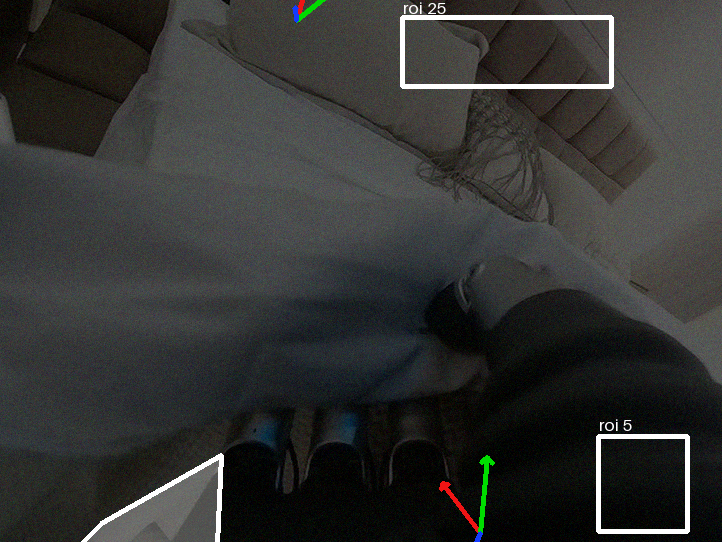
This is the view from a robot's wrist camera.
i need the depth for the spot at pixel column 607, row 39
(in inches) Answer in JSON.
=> {"result_in": 52.2}
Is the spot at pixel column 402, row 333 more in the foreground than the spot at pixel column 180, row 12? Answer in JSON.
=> {"result": true}
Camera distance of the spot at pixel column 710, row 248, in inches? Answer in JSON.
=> {"result_in": 82.8}
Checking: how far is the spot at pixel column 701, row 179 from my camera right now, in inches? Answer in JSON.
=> {"result_in": 77.9}
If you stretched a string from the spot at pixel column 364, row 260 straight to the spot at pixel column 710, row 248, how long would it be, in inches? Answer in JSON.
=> {"result_in": 108.5}
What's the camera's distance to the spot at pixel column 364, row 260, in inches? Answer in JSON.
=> {"result_in": 3.8}
